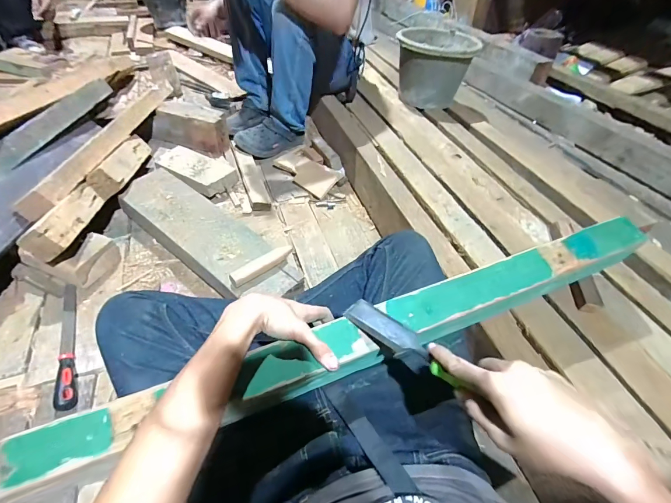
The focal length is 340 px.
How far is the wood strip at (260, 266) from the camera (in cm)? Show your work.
Edges: (230, 282), (292, 247)
Real size: about 14.9 cm
Size in the image = sqrt((292 - 230)^2 + (282 - 247)^2) = 71 px
Depth = focal length * real size / size in the image = 340 * 14.9 / 71 = 71.4 cm
